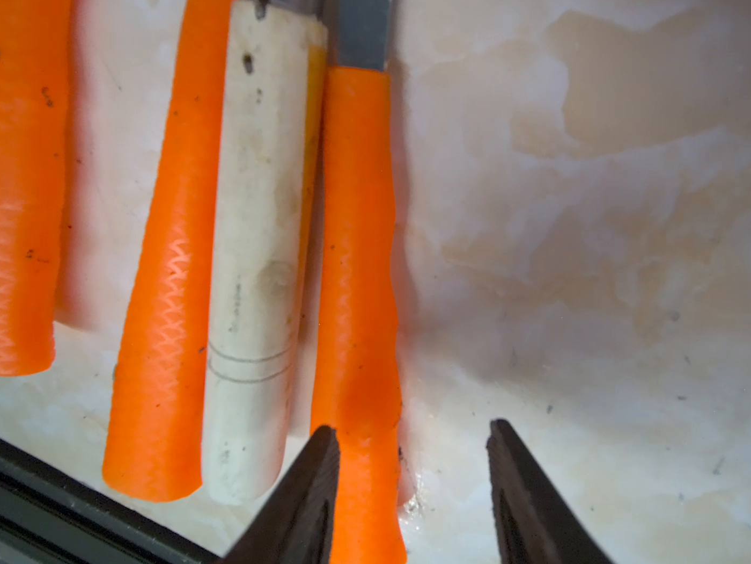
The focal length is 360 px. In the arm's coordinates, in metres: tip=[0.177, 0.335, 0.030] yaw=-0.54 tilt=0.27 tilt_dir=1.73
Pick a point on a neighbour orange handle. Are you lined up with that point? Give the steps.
Neighbour orange handle: at (152, 454)
Going straight down, the gripper lands at: (428, 395)
Offset right in the picture ≈ -0.081 m
Offset up in the picture ≈ -0.014 m
Picture right, in the arm's axes = (cos(yaw), sin(yaw)) = (cos(-0.54), sin(-0.54)) = (0.858, -0.514)
Picture up, in the arm's axes = (-sin(yaw), cos(yaw)) = (0.514, 0.858)
Move = offset right × picture right + offset up × picture up = -0.081 × (0.858, -0.514) + (-0.014) × (0.514, 0.858) = (-0.077, 0.030) m
Goal = tip + move = (0.177, 0.335) + (-0.077, 0.030) = (0.100, 0.365) m
Length of the move = √((-0.077)² + 0.030²) = 0.083 m
Lined up (within 0.02 m)? 0.083 ≥ 0.02, so no
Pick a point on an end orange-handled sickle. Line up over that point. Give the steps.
End orange-handled sickle: at (356, 402)
Going straight down, the gripper lands at: (428, 395)
Offset right in the picture ≈ -0.018 m
Offset up in the picture ≈ 0.007 m
Picture right, in the arm's axes = (cos(yaw), sin(yaw)) = (cos(-0.54), sin(-0.54)) = (0.858, -0.514)
Picture up, in the arm's axes = (-sin(yaw), cos(yaw)) = (0.514, 0.858)
Move = offset right × picture right + offset up × picture up = -0.018 × (0.858, -0.514) + 0.007 × (0.514, 0.858) = (-0.012, 0.015) m
Goal = tip + move = (0.177, 0.335) + (-0.012, 0.015) = (0.165, 0.350) m
Length of the move = √((-0.012)² + 0.015²) = 0.019 m
Lined up already (within 0.02 m)? 0.019 < 0.02, so yes
